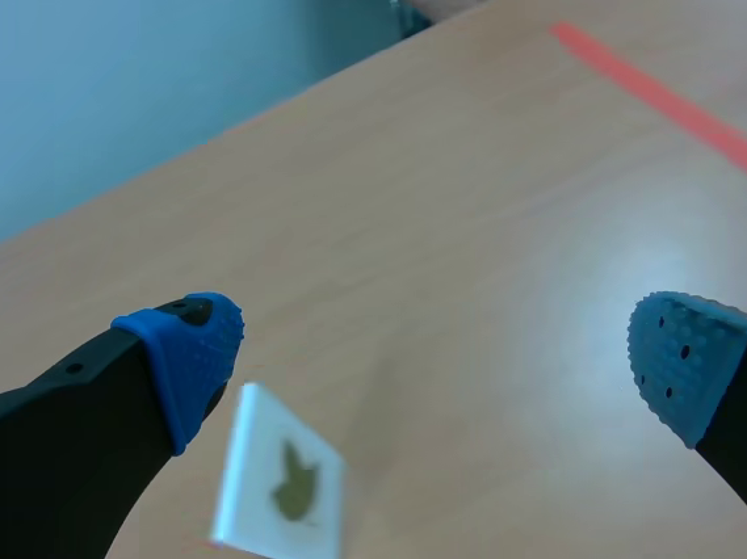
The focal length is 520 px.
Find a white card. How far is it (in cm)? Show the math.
Pixel: (305, 539)
Edges: (274, 557), (299, 420)
Size in pixels = √((299 - 274)² + (557 - 420)²) = 139 px
Actual size ≈ 6.1 cm
Depth = focal length · actual size / size in pixels = 520 · 6.1 / 139 = 22.8 cm
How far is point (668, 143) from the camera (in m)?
0.35
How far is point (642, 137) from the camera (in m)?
0.36
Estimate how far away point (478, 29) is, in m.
0.50
